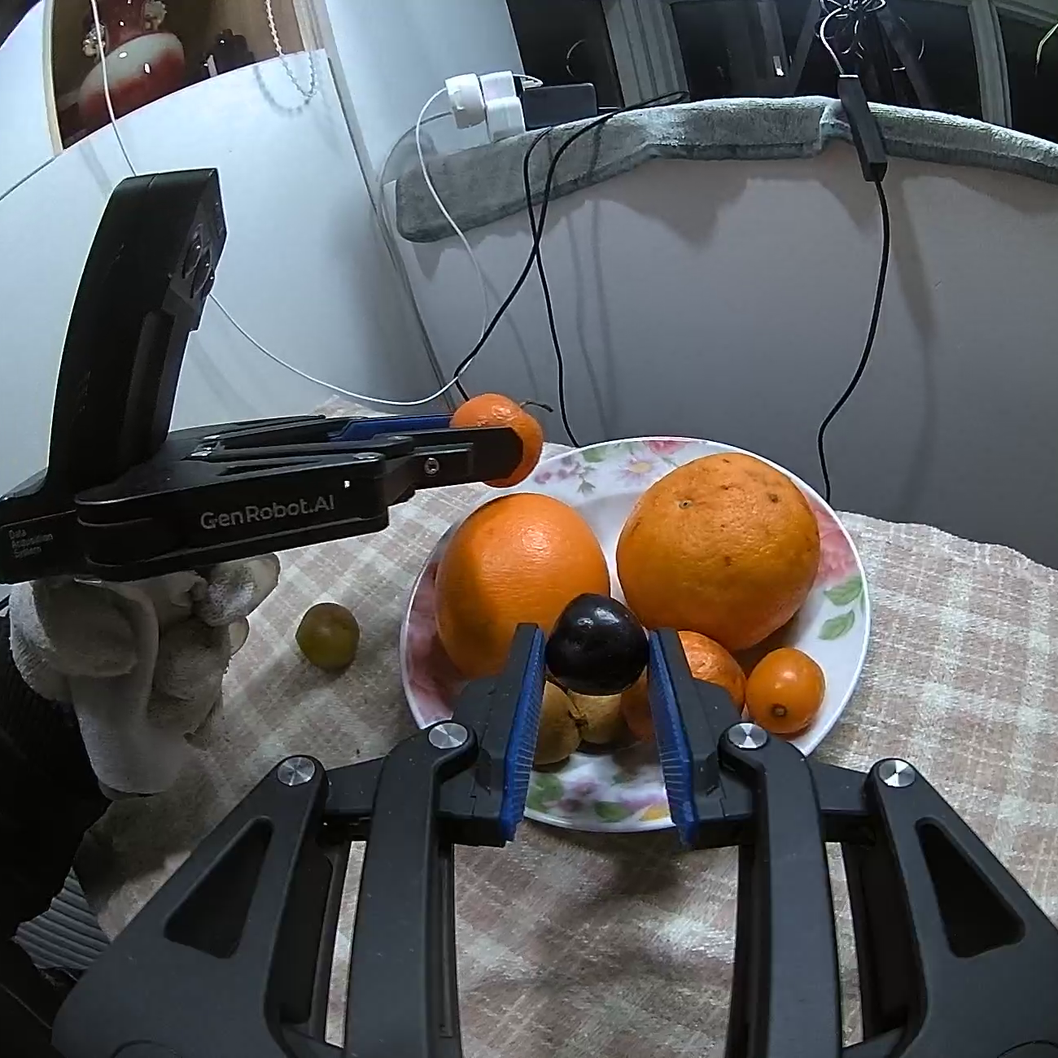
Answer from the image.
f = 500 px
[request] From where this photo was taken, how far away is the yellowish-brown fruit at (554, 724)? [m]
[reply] Roughly 0.140m
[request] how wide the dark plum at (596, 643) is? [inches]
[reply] Roughly 1.0in
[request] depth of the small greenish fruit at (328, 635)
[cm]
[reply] Roughly 20.6cm
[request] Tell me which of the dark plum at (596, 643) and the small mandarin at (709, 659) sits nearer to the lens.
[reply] The dark plum
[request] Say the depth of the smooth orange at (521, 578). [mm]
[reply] Roughly 155mm
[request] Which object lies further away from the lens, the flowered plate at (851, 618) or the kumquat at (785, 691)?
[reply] The flowered plate
